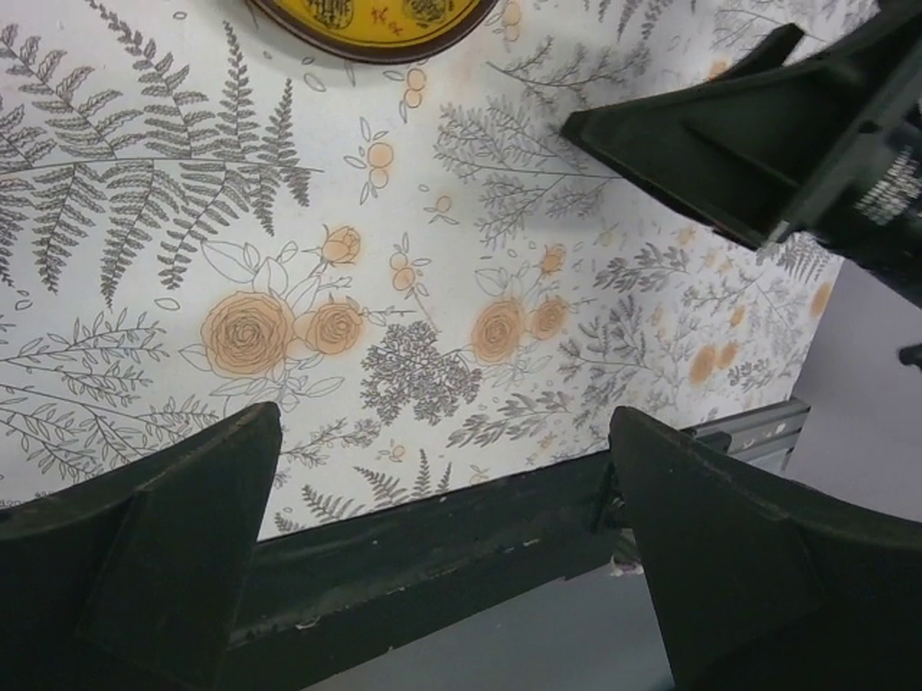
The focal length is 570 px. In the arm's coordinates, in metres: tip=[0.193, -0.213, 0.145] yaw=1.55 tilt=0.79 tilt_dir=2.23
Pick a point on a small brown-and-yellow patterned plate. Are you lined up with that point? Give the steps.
Small brown-and-yellow patterned plate: pixel (385, 32)
Where the gripper would land if lowered vertically: (261, 294)
Gap right in the image ~ 0.058 m
Gap up in the image ~ 0.102 m
Image right, in the arm's axes = (cos(yaw), sin(yaw)) = (cos(1.55), sin(1.55)) = (0.021, 1.000)
Image up, in the arm's axes = (-sin(yaw), cos(yaw)) = (-1.000, 0.021)
Move = gap right * image right + gap up * image up = 0.058 * (0.021, 1.000) + 0.102 * (-1.000, 0.021) = (-0.101, 0.060) m
Target = tip + move = (0.193, -0.213) + (-0.101, 0.060) = (0.092, -0.153) m
Distance to move = sqrt((-0.101)**2 + 0.060**2) = 0.117 m
Lined up (within 0.02 m)? 0.117 >= 0.02, so no
